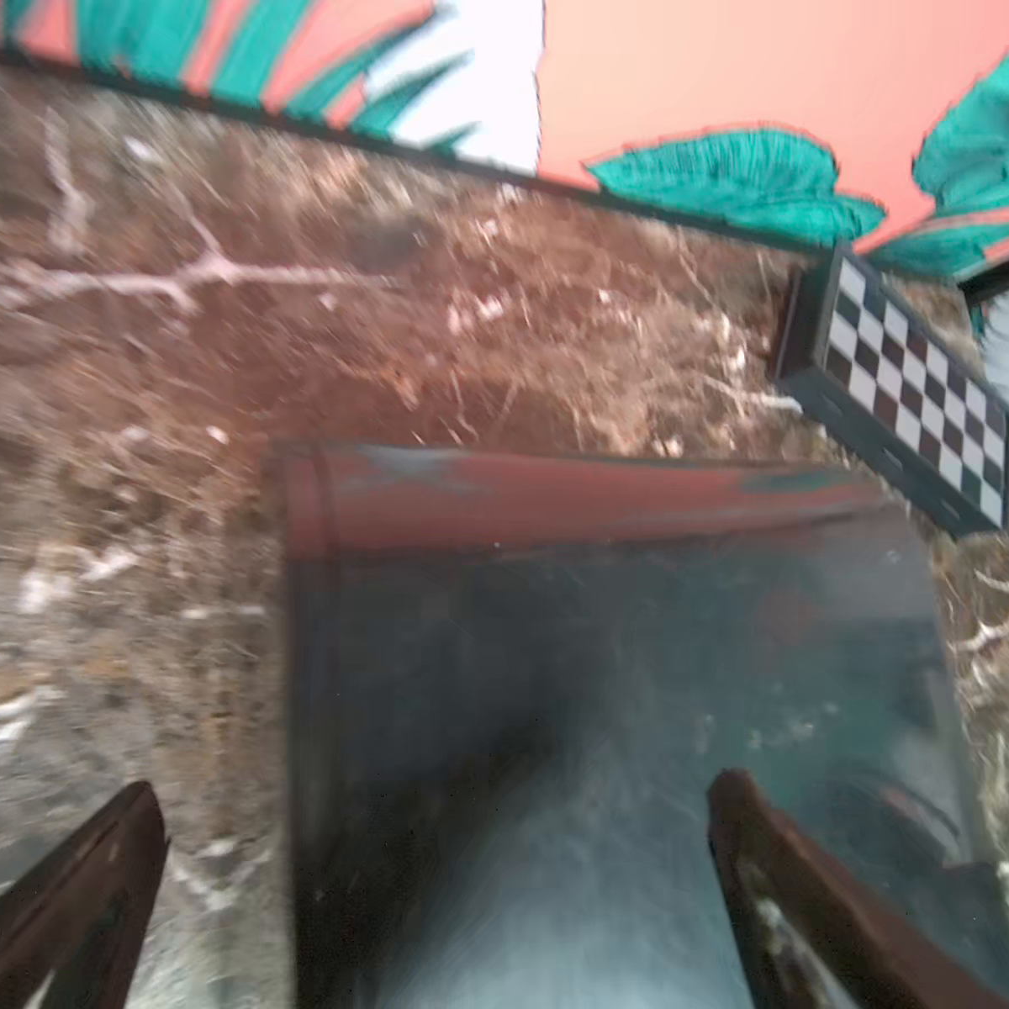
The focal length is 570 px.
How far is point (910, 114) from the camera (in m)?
0.422
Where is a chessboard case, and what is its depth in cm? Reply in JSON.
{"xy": [804, 376], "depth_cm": 42.9}
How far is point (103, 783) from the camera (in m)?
0.232
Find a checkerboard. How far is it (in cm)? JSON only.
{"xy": [871, 372], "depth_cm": 44.4}
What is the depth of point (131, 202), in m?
0.287
